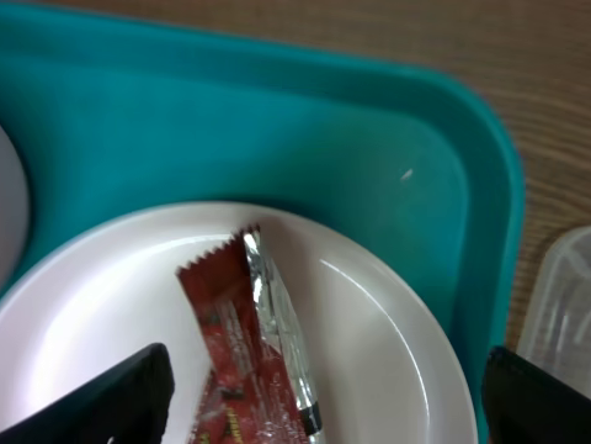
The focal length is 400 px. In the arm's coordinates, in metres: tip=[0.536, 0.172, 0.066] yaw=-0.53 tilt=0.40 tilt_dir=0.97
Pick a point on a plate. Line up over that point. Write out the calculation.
Plate: at (97, 304)
Spot straight below the gripper: (320, 304)
Gap right in the picture ≈ -0.088 m
Gap up in the picture ≈ 0.000 m
Picture right, in the arm's axes = (cos(yaw), sin(yaw)) = (cos(-0.53), sin(-0.53)) = (0.863, -0.506)
Picture up, in the arm's axes = (-sin(yaw), cos(yaw)) = (0.506, 0.863)
Move = gap right × picture right + gap up × picture up = -0.088 × (0.863, -0.506) + 0.000 × (0.506, 0.863) = (-0.076, 0.045) m
Goal = tip + move = (0.536, 0.172) + (-0.076, 0.045) = (0.460, 0.217) m
Length of the move = √((-0.076)² + 0.045²) = 0.088 m
Lined up before moving (within 0.02 m)? 0.088 ≥ 0.02, so no
